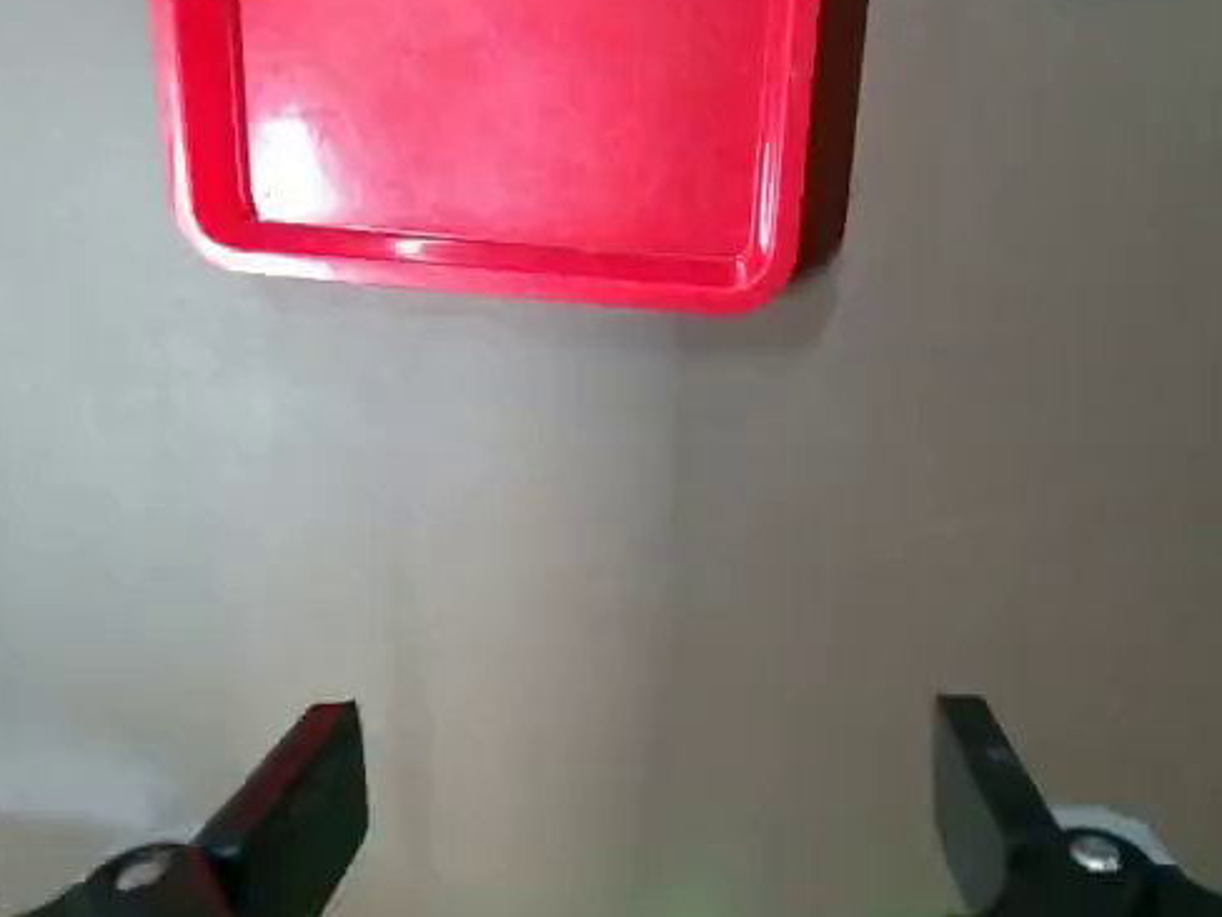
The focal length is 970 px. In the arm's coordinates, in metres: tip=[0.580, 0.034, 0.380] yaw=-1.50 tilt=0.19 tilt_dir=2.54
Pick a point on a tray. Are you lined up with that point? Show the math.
Tray: pixel (509, 13)
Going straight down, the gripper lands at: (775, 297)
Offset right in the image ≈ -0.137 m
Offset up in the image ≈ 0.139 m
Image right, in the arm's axes = (cos(yaw), sin(yaw)) = (cos(-1.50), sin(-1.50)) = (0.071, -0.997)
Image up, in the arm's axes = (-sin(yaw), cos(yaw)) = (0.997, 0.071)
Move = offset right × image right + offset up × image up = -0.137 × (0.071, -0.997) + 0.139 × (0.997, 0.071) = (0.129, 0.146) m
Goal = tip + move = (0.580, 0.034) + (0.129, 0.146) = (0.709, 0.180) m
Length of the move = √(0.129² + 0.146²) = 0.195 m
Lined up (within 0.02 m)? 0.195 ≥ 0.02, so no
